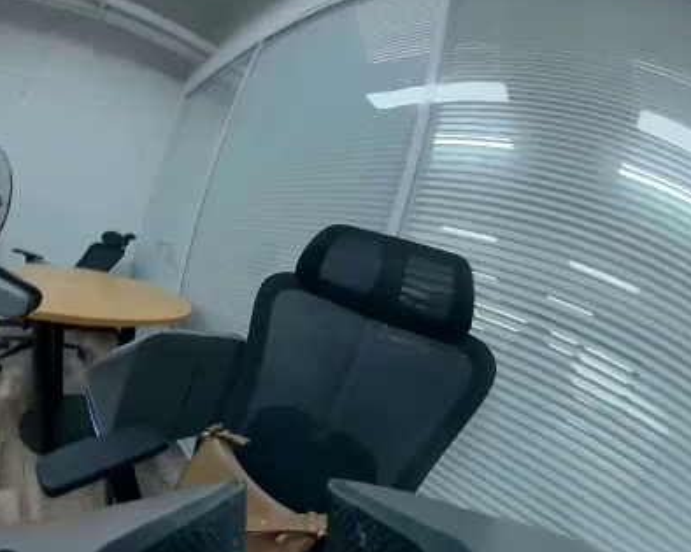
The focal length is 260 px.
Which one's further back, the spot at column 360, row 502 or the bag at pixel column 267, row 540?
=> The bag at pixel column 267, row 540 is farther.
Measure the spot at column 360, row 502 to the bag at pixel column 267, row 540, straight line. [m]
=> It comes to 0.36 m.
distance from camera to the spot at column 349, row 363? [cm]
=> 53 cm.
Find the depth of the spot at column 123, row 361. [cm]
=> Looks like 41 cm.
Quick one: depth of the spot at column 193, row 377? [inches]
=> Approximately 22 in.
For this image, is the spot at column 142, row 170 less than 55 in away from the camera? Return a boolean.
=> False
